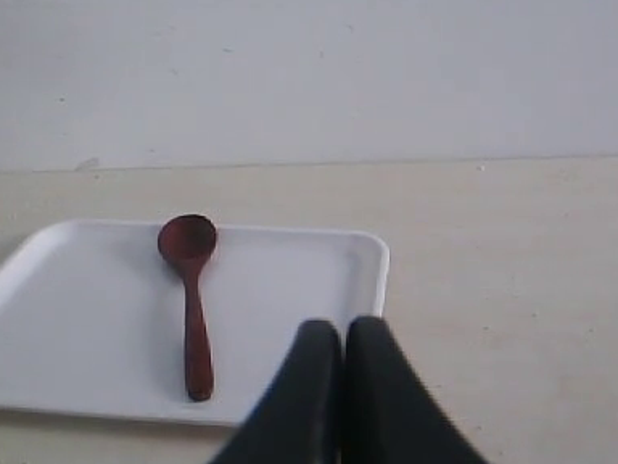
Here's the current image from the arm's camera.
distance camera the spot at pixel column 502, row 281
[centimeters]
approx. 53cm
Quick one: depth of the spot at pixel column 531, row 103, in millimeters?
approx. 667mm
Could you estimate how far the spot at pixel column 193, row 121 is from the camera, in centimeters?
approx. 69cm
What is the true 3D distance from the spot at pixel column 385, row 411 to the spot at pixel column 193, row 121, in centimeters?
approx. 62cm
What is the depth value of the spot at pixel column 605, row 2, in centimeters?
approx. 62cm
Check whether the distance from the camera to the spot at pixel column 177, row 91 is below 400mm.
no
